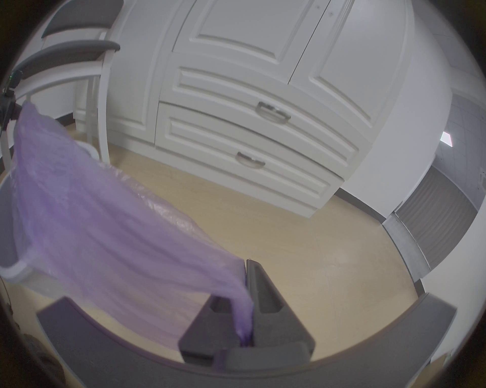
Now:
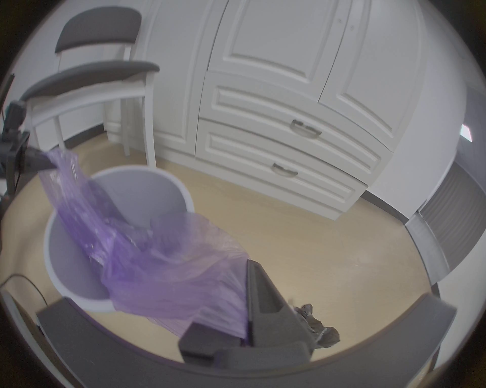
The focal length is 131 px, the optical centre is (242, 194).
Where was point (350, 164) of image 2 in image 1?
[324, 154]
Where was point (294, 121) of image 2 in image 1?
[260, 104]
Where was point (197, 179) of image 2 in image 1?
[156, 170]
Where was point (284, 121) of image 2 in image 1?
[250, 104]
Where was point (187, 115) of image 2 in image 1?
[148, 98]
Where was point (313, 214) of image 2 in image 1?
[284, 211]
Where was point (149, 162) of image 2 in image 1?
[101, 148]
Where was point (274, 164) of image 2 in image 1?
[239, 153]
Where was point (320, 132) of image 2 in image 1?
[289, 117]
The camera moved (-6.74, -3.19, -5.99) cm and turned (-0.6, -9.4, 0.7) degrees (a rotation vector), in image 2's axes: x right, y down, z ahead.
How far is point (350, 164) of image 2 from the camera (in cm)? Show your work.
Match in image 1: (324, 154)
Lens distortion: too large to triangulate
Estimated depth ≈ 42.3 cm
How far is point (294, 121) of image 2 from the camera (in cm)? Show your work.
Match in image 1: (260, 104)
Lens distortion: too large to triangulate
Estimated depth ≈ 39.7 cm
